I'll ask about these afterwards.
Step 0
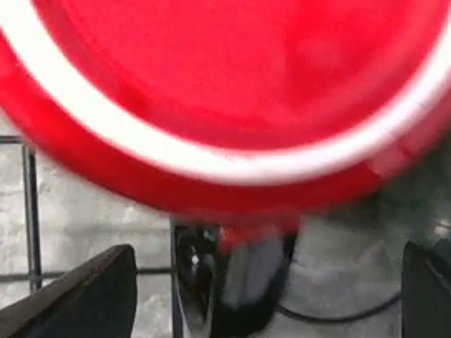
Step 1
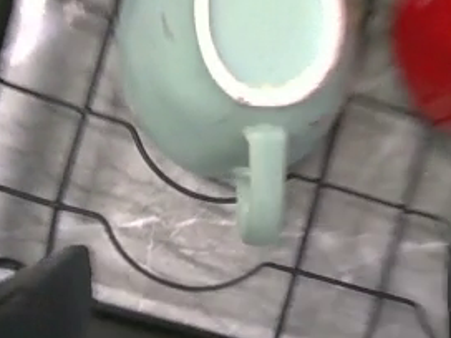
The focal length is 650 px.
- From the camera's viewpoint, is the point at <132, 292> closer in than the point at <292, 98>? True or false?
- False
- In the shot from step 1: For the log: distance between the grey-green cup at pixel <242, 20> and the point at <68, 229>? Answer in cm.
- 12.5 cm
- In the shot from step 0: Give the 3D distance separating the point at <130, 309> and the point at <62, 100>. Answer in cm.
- 7.8 cm
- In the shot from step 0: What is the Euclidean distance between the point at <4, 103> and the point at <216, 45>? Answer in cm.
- 2.7 cm
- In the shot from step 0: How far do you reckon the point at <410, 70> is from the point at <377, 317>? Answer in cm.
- 14.6 cm
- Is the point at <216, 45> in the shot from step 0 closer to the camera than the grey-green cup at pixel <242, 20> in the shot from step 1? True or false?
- True
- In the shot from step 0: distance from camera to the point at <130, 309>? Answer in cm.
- 14.8 cm
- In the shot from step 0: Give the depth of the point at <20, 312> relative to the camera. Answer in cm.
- 10.6 cm
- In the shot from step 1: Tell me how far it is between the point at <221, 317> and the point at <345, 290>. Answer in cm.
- 5.4 cm
